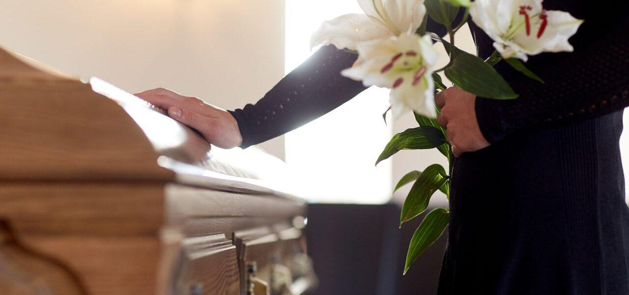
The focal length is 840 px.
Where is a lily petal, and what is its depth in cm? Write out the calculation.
Position in the image: (348, 31)
Edge pixels: (310, 38), (385, 27)
Apparent size = √((385 - 310)² + (38 - 27)²) = 76 px
Physical size ≈ 10.2 cm
Depth = focal length × physical size / apparent size = 840 × 10.2 / 76 = 112.7 cm
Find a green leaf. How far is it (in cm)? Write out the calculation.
Position in the image: (478, 77)
Edge pixels: (452, 63), (515, 97)
Apparent size = √((515 - 452)² + (97 - 63)²) = 72 px
Physical size ≈ 9.3 cm
Depth = focal length × physical size / apparent size = 840 × 9.3 / 72 = 108.5 cm
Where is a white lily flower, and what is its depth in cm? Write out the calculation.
Position in the image: (399, 71)
Edge pixels: (358, 43), (434, 100)
Apparent size = √((434 - 358)² + (100 - 43)²) = 95 px
Physical size ≈ 11.0 cm
Depth = focal length × physical size / apparent size = 840 × 11.0 / 95 = 97.3 cm
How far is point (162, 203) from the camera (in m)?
0.86
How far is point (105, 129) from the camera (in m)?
0.86
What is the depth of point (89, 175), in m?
0.85
